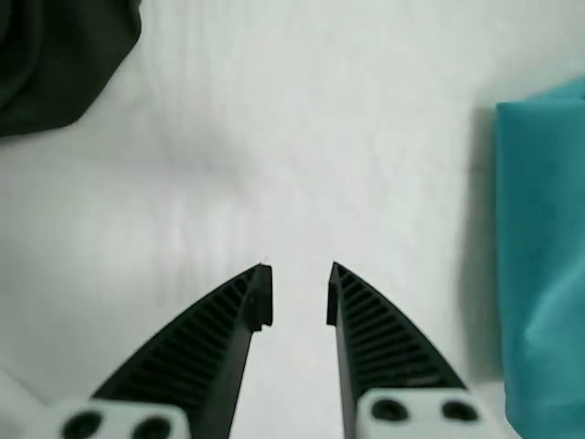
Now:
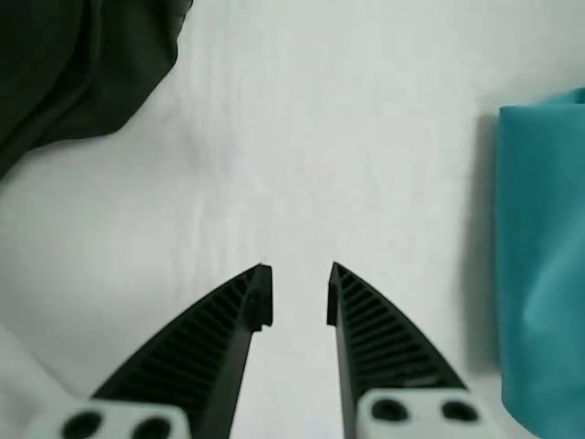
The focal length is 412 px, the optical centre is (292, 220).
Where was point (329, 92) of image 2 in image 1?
[327, 68]
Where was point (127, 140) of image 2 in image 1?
[90, 131]
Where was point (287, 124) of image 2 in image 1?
[278, 108]
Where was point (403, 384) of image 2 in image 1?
on the gripper
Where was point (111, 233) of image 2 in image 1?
[82, 237]
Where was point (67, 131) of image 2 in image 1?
[15, 126]
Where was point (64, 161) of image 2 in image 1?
[18, 158]
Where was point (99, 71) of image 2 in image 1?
[45, 53]
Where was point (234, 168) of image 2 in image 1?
[219, 160]
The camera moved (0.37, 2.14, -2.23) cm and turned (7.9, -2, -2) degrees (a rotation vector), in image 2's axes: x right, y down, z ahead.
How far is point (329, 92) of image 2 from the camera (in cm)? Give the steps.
In image 1: (327, 68)
Lens distortion: small
With the camera's turn undone = (327, 68) rotated by (-7.9, 2, 2) degrees = (344, 131)
Disparity in y = 131 − 92 = 39 px
Pixels from centre = 131 − 220 = -89 px
Depth = (focal length × move down − pixels from centre × move ahead) ÷ disparity = (412 × 2.14 − (-89) × (-2.23)) ÷ 39 = (881.68 − 198.47) ÷ 39 = 683.21 ÷ 39 = 17.5 cm
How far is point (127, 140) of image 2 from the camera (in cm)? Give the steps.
In image 1: (90, 131)
Lens distortion: small
With the camera's turn undone = (90, 131) rotated by (-7.9, 2, 2) degrees = (114, 184)
Disparity in y = 184 − 140 = 44 px
Pixels from centre = 184 − 220 = -36 px
Depth = (focal length × move down − pixels from centre × move ahead) ÷ disparity = (412 × 2.14 − (-36) × (-2.23)) ÷ 44 = (881.68 − 80.28) ÷ 44 = 801.4 ÷ 44 = 18.2 cm
